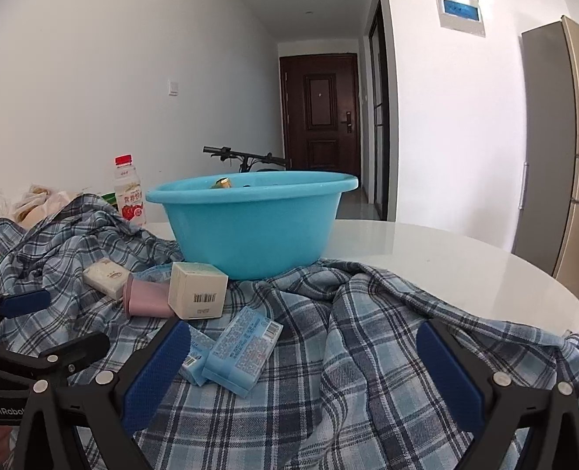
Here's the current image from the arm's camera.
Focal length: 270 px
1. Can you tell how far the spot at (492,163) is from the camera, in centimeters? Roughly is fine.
122 cm
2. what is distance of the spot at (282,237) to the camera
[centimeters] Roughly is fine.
28 cm
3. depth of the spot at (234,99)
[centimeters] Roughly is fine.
204 cm
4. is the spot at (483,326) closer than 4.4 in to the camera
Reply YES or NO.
NO
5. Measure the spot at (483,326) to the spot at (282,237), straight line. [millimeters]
210 mm
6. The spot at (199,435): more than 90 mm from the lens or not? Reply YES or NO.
YES
